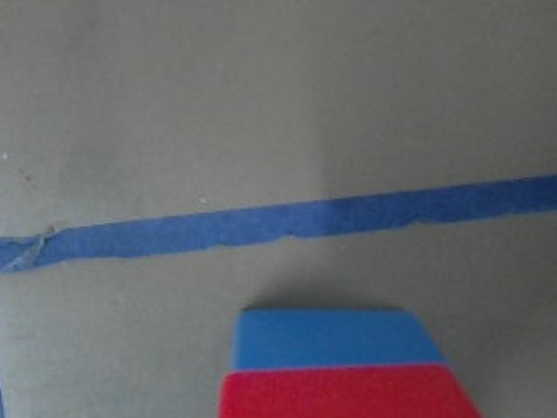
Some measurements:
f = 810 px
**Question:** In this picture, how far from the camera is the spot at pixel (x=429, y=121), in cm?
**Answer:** The spot at pixel (x=429, y=121) sits about 21.4cm away.

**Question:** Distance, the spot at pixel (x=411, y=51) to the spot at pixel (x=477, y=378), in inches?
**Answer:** approx 3.6in

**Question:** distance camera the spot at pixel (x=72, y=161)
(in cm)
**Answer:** Approximately 21.3cm.

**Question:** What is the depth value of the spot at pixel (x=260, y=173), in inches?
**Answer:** It's 8.5in away.

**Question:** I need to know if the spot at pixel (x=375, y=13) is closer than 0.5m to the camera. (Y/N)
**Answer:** Y

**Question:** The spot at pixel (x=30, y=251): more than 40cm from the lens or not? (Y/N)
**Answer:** N

